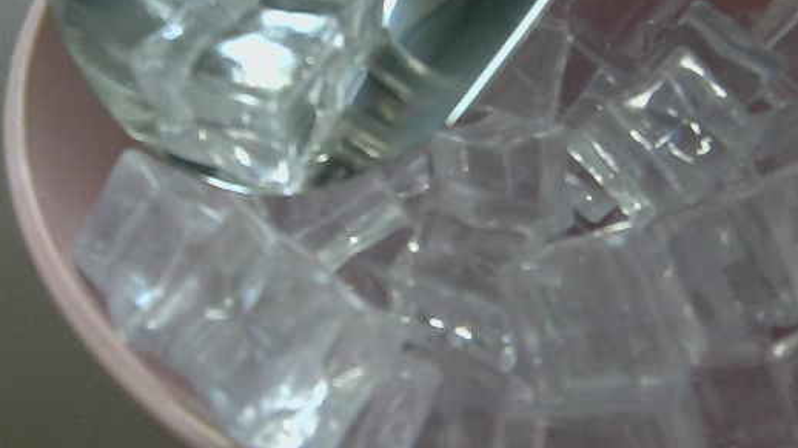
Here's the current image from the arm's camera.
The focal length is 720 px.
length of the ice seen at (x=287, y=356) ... 2.4in
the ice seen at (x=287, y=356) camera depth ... 4.8in
